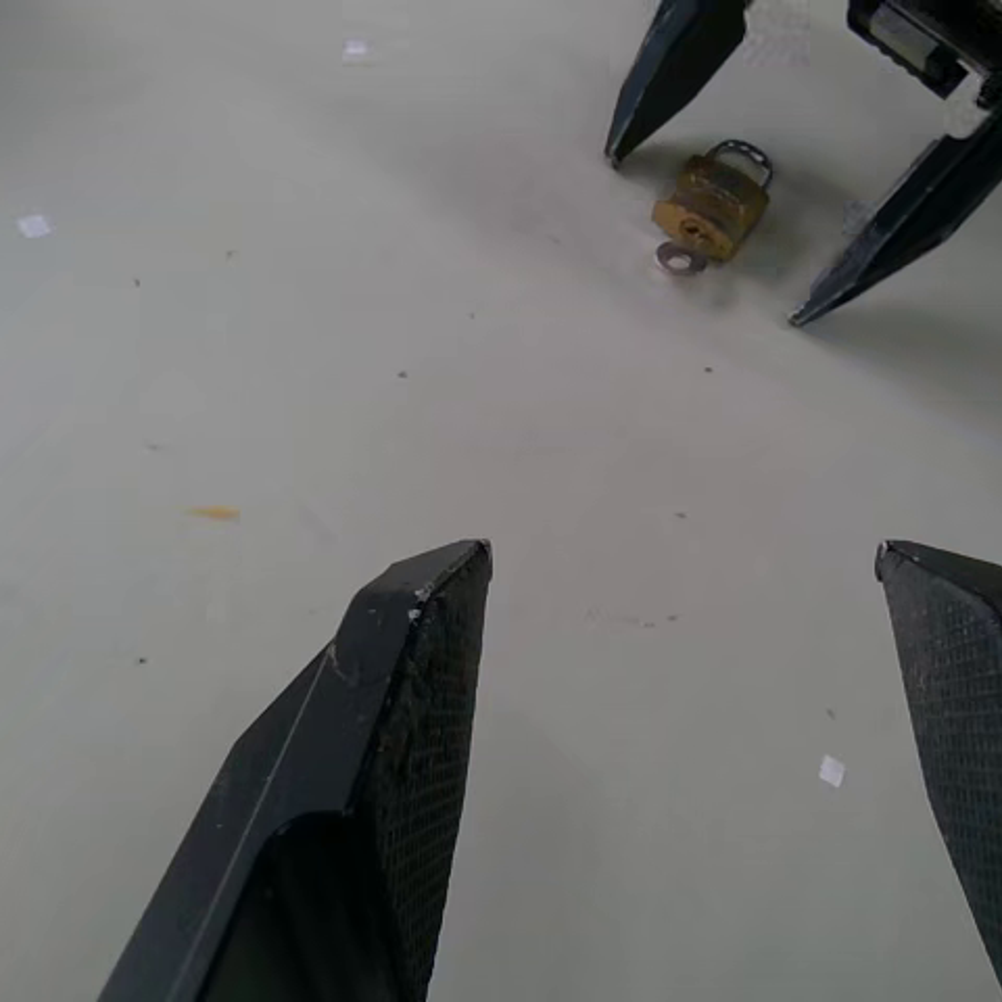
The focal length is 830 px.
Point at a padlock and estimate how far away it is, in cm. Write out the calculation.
Pixel: (708, 205)
Edge pixels: (682, 171), (755, 223)
Span in pixels = √((755 - 682)² + (223 - 171)²) = 90 px
Physical span ≈ 2.4 cm
Distance from the camera = focal length · physical span / span in pixels = 830 · 2.4 / 90 = 22.1 cm
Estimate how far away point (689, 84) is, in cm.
22.2
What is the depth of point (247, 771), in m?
0.06
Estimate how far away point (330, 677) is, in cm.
7.0
